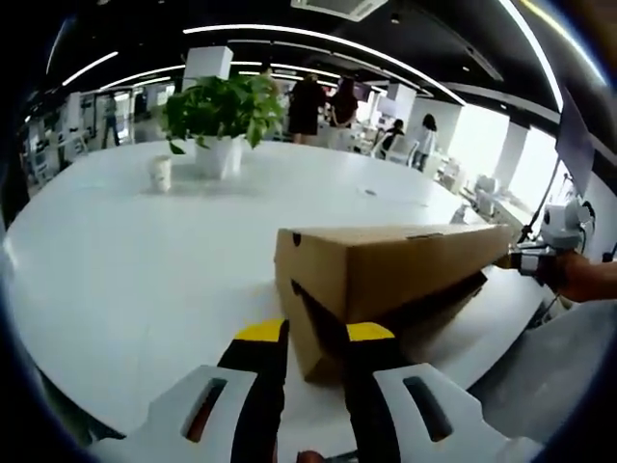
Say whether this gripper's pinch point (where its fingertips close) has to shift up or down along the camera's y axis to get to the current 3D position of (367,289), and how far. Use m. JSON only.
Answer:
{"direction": "up", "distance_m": 0.020}

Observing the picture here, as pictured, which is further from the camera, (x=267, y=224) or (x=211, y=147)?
(x=211, y=147)

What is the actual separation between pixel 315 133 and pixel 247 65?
448.7 centimetres

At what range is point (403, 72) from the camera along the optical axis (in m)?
4.07

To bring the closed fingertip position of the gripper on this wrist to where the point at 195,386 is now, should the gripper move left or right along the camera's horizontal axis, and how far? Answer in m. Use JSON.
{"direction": "left", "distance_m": 0.040}

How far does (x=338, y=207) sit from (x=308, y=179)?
17.8 centimetres

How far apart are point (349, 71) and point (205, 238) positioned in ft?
24.05

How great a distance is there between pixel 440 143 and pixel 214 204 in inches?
235.67

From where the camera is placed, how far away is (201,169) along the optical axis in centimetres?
51.0

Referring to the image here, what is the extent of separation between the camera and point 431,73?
352.7cm

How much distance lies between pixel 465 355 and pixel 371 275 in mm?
289

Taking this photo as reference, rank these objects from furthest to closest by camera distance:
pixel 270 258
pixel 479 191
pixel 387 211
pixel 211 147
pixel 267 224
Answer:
1. pixel 479 191
2. pixel 387 211
3. pixel 211 147
4. pixel 267 224
5. pixel 270 258

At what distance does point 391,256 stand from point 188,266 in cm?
28.7

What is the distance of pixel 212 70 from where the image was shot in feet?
11.29

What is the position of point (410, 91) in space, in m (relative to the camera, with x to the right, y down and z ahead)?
(2.891, -4.251, 4.685)

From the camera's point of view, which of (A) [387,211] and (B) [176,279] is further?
(A) [387,211]

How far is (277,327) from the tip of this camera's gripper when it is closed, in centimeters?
3.3

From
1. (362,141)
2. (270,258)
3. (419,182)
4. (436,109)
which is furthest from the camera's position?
(436,109)

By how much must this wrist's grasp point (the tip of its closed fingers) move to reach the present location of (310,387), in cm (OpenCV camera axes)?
(-0.2, 11.7, 4.7)

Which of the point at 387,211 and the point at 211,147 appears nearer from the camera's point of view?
the point at 211,147

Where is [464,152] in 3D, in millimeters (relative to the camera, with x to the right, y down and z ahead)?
(3811, -1987, 3944)

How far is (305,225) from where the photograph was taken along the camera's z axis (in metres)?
0.42

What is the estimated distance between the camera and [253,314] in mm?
232

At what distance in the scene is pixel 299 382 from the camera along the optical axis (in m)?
0.17

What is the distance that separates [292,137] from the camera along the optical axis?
9.099 feet

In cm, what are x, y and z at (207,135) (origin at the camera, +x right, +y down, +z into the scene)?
(-26.9, -23.6, 41.9)

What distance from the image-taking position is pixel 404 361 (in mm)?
65
